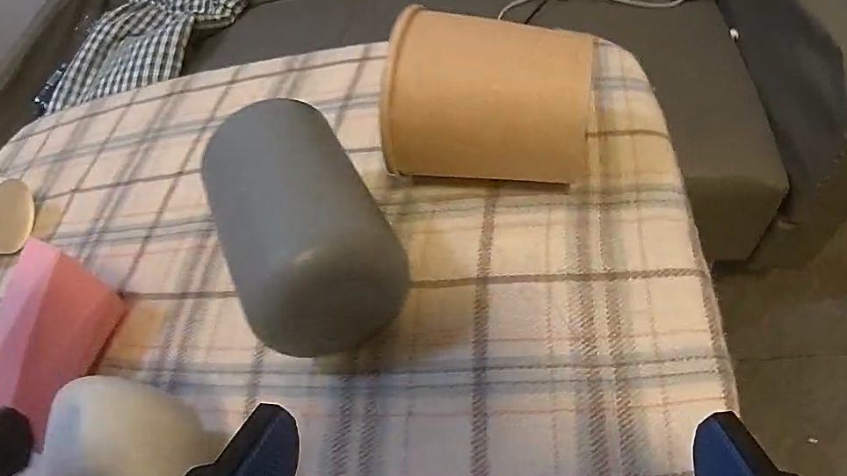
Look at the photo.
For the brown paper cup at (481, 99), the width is 3.5 inches.
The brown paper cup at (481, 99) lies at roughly 8.7 inches from the camera.
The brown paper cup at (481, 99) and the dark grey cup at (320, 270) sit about 3.8 inches from each other.
